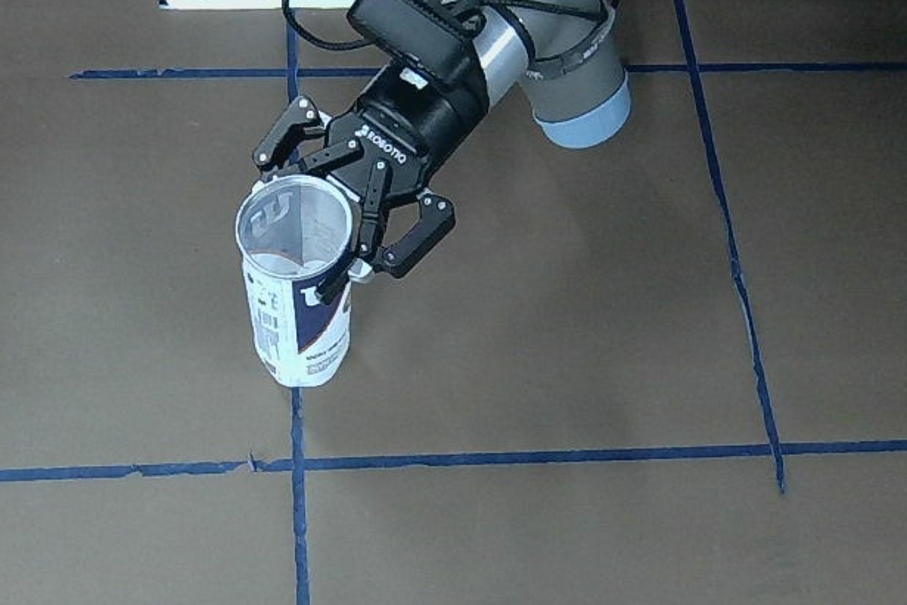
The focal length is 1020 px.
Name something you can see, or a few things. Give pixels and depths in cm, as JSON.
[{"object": "clear tennis ball can", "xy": [294, 229], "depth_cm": 73.8}]
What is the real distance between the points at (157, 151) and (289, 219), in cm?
28.9
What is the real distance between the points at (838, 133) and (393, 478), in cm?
56.9
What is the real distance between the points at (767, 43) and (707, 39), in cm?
6.2
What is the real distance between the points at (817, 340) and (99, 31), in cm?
74.0
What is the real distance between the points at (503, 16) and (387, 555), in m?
0.41
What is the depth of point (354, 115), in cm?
70.1
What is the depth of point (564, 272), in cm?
92.2
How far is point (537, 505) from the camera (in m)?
0.83
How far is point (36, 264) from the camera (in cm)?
89.7
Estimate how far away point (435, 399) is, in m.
0.86
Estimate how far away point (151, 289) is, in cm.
89.1
